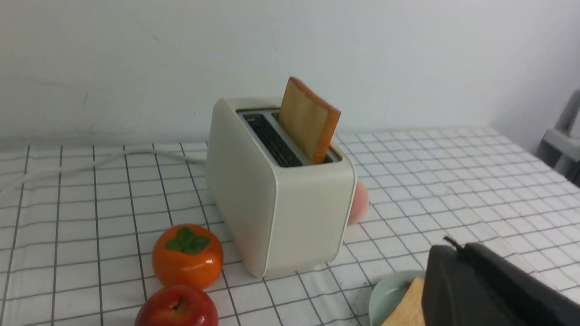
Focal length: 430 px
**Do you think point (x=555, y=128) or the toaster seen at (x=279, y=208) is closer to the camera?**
the toaster seen at (x=279, y=208)

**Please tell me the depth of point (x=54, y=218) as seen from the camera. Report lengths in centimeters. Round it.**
57 cm

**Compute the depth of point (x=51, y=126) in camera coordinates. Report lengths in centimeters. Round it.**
70 cm

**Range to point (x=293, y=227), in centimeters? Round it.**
50 cm

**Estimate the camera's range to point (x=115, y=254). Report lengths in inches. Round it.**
21 in

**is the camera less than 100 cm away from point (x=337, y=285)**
yes

